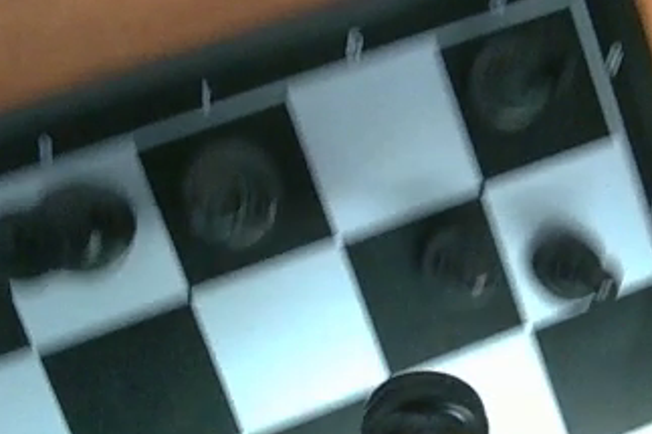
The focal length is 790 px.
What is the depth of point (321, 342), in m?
0.162
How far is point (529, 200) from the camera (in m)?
0.167
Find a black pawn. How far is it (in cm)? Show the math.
Location: (570, 267)
Endpoints: (540, 238), (601, 300)
Size in the image = sqrt((601 - 540)^2 + (300 - 238)^2) = 87 px
Real size ≈ 1.8 cm
Distance from the camera = focal length * real size / size in the image = 790 * 1.8 / 87 = 16.3 cm
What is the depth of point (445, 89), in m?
0.163
